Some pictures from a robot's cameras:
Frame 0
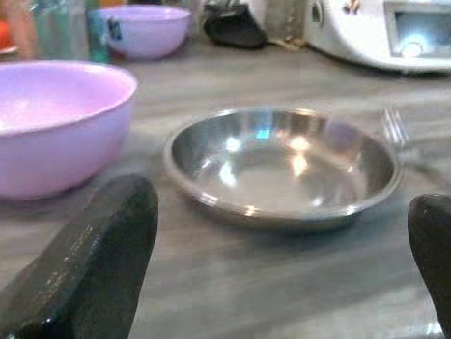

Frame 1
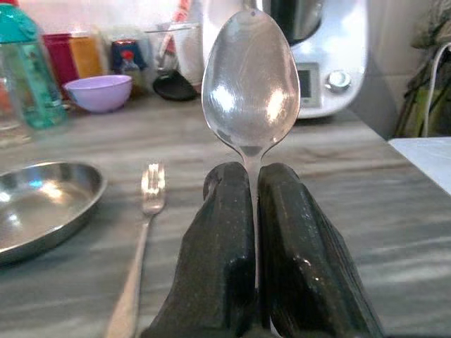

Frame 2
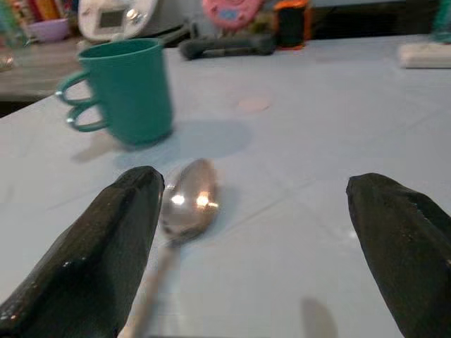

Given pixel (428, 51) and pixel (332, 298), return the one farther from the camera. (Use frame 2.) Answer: pixel (428, 51)
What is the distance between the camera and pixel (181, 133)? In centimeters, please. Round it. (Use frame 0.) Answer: 28
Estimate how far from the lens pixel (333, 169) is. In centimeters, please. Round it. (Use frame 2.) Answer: 23
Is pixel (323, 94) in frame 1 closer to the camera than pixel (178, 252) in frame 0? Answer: No.
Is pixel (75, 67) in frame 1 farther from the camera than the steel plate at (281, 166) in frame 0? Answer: Yes.
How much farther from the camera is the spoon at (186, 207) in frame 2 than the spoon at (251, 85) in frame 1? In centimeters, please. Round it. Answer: 8
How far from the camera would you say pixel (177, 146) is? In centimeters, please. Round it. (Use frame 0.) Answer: 27
